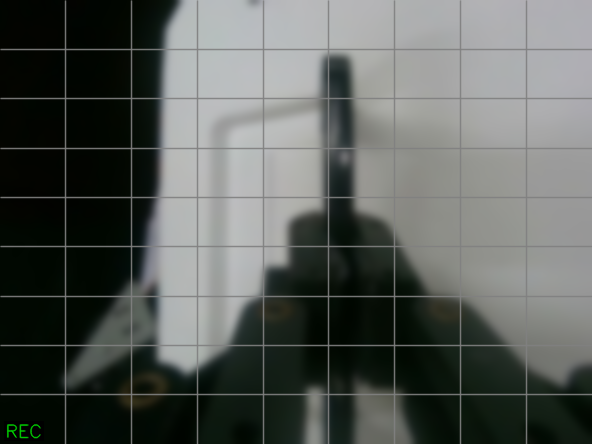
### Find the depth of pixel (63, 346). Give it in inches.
It's roughly 39.0 in from the lens.

